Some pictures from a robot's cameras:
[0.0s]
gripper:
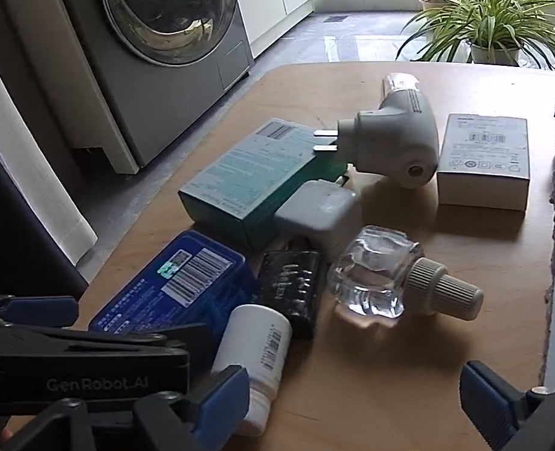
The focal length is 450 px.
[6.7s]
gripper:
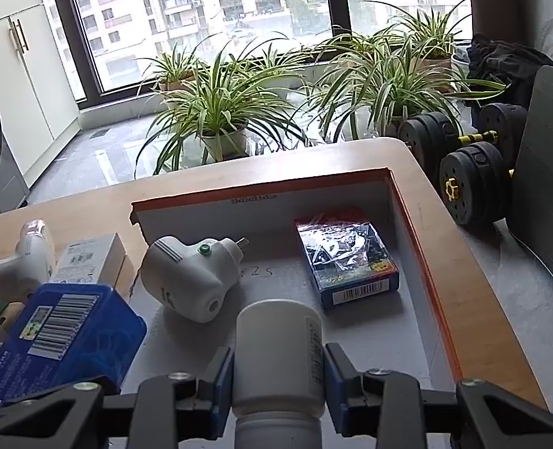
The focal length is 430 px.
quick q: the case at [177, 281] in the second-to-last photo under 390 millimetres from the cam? Yes
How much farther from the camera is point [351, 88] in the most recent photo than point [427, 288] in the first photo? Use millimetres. 902 millimetres
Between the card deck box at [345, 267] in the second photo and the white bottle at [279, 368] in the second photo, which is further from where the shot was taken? The card deck box
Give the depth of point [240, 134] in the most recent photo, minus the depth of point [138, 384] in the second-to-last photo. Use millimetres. 1135 millimetres
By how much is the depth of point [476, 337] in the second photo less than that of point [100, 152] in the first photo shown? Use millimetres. 960 millimetres
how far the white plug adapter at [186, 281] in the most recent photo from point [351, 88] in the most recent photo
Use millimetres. 949 millimetres
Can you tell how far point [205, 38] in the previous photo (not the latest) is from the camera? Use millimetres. 1152 millimetres
